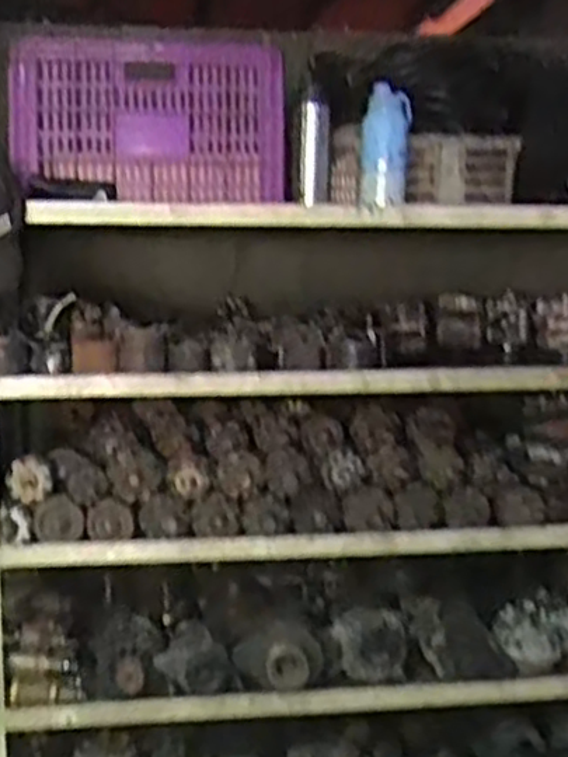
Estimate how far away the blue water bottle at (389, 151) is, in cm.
171.2
